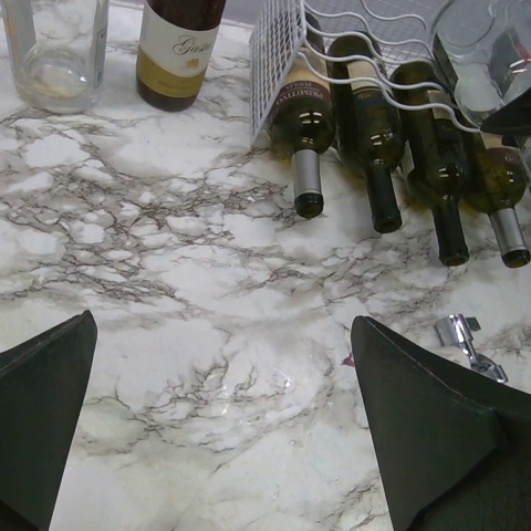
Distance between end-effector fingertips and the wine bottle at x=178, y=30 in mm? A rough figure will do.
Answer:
Approximately 361 millimeters.
